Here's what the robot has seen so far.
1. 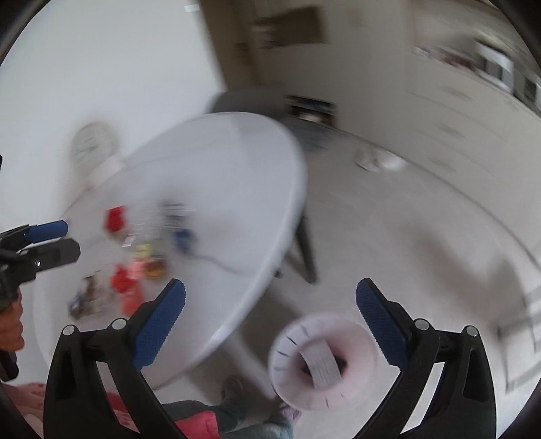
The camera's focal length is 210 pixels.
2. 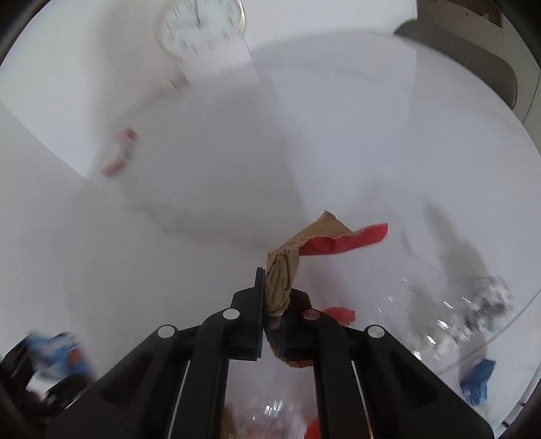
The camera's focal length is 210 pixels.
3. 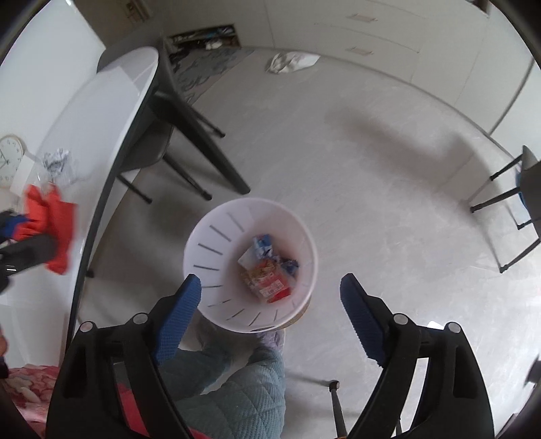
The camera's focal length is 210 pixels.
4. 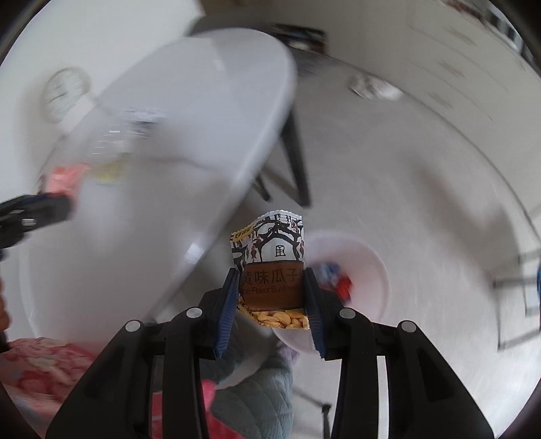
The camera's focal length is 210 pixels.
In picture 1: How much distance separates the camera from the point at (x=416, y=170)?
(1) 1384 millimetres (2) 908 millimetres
(1)
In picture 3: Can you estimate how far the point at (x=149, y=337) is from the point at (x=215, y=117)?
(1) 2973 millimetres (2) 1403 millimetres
(2)
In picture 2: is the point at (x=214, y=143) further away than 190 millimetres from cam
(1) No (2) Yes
(2)
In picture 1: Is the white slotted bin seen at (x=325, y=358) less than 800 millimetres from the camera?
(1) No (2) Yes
(2)
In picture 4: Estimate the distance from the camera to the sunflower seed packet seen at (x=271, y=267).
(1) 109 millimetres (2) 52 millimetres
(1)
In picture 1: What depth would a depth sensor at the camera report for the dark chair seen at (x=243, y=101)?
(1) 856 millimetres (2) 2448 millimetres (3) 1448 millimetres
(1)
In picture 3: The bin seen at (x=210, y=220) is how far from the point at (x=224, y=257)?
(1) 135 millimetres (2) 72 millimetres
(1)
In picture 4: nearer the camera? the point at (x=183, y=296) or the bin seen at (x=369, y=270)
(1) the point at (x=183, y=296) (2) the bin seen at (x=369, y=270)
(2)
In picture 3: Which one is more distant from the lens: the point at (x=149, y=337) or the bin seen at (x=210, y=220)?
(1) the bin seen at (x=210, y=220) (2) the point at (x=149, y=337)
(1)
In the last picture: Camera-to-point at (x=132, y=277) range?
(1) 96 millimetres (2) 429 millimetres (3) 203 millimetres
(3)
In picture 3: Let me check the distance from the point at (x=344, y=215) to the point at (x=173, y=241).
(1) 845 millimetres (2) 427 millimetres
(1)
